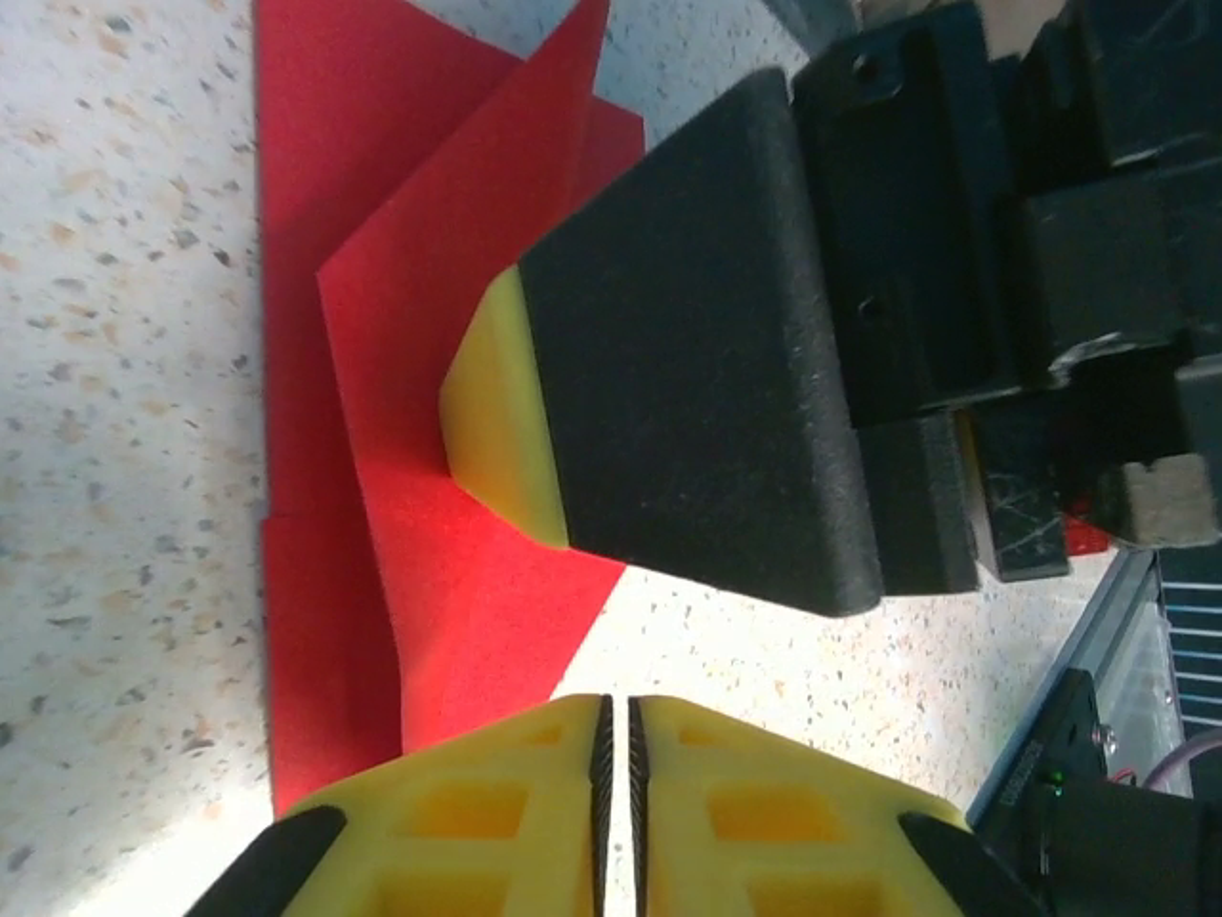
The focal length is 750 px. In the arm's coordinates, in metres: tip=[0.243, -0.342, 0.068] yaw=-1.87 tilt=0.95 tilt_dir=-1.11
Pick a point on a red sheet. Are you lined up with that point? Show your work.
Red sheet: at (379, 96)
Where the gripper would land, going straight down: (401, 676)
Error right in the image ≈ -0.010 m
Error up in the image ≈ 0.106 m
Image right, in the arm's axes = (cos(yaw), sin(yaw)) = (cos(-1.87), sin(-1.87)) = (-0.295, -0.956)
Image up, in the arm's axes = (-sin(yaw), cos(yaw)) = (0.956, -0.295)
Move = error right · image right + error up · image up = -0.010 · (-0.295, -0.956) + 0.106 · (0.956, -0.295) = (0.104, -0.022) m
New position = tip + move = (0.243, -0.342) + (0.104, -0.022) = (0.347, -0.364) m
Length of the move = √(0.104² + (-0.022)²) = 0.106 m
Lined up (within 0.02 m)? 0.106 ≥ 0.02, so no
